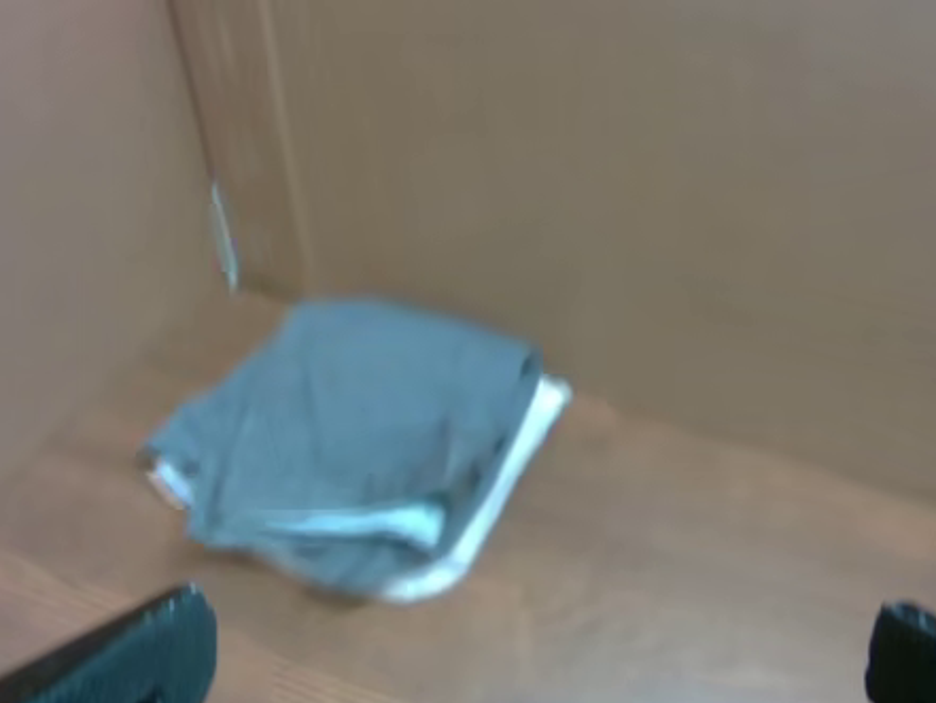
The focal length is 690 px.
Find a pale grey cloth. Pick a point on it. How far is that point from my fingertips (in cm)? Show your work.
Where the fingertips would meet: pixel (539, 628), depth: about 9.5 cm
Pale grey cloth: pixel (357, 423), depth: about 58.2 cm
Ahead = object depth - fingertip depth = 58.2 - 9.5 = 48.7 cm
Right of the fingertips: about -15.8 cm
Down from the fingertips: about 0.0 cm
Distance = sqrt(ahead^2 + right^2 + down^2) = sqrt(48.7^2 + (-15.8)^2 + 0.0^2) = 51.2 cm
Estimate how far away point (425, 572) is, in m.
0.58
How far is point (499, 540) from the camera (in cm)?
63.3
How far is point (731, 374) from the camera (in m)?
0.70
